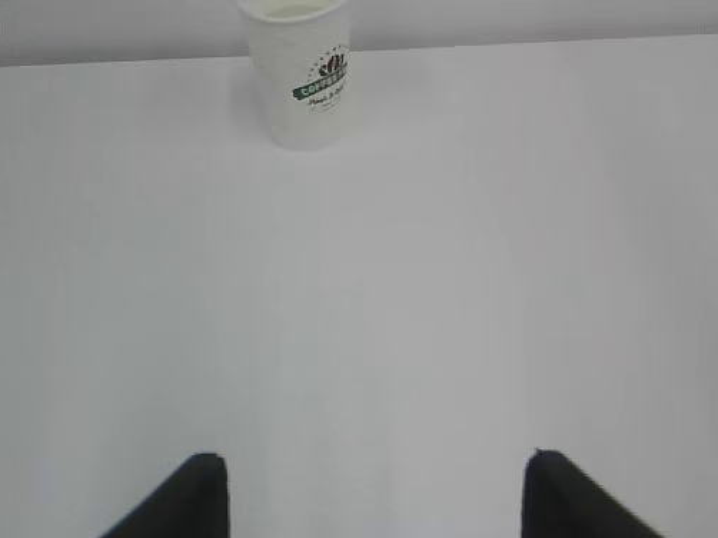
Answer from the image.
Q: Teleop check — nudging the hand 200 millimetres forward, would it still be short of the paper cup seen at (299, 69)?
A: Yes.
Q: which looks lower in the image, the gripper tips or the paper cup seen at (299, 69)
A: The gripper tips.
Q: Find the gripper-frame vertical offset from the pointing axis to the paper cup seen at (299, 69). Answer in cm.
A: 5.9 centimetres up.
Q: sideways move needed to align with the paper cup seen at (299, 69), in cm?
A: 4.8 centimetres left.
